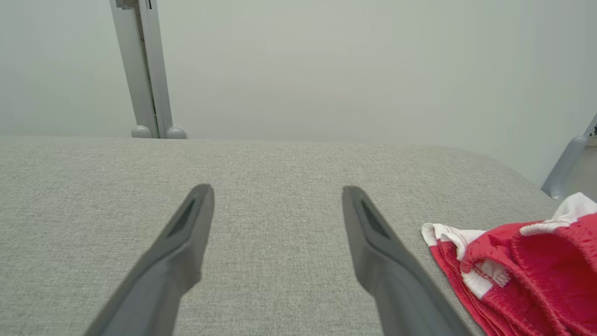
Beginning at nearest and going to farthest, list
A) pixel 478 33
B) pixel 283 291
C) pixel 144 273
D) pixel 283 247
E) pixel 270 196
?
pixel 144 273
pixel 283 291
pixel 283 247
pixel 270 196
pixel 478 33

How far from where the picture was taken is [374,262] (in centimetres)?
8.3

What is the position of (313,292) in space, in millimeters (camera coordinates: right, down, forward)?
(10, 81, 215)

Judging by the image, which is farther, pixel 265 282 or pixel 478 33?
pixel 478 33

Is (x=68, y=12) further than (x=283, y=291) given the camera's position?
Yes

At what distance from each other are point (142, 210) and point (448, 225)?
0.843 feet

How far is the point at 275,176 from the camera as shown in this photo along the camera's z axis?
32.1 cm

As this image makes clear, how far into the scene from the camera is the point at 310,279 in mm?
222

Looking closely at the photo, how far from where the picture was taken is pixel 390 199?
0.309 m

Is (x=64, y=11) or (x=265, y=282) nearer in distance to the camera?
(x=265, y=282)

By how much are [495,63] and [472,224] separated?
1.670ft

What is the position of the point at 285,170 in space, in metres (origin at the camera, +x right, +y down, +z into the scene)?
(-0.013, 0.002, 0.335)

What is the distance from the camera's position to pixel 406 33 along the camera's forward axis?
2.020ft

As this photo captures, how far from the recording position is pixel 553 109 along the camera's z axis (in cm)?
74.4

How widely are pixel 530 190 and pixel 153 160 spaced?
39.8 centimetres

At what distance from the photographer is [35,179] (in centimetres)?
27.5

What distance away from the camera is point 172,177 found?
0.300 meters

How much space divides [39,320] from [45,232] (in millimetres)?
76

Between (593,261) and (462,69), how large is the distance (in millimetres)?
551

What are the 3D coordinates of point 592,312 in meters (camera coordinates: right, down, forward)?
(0.170, 0.084, 0.198)

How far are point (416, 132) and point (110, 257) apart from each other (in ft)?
2.166

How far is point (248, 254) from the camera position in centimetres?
23.2

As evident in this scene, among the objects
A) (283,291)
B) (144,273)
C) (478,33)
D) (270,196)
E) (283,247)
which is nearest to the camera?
(144,273)
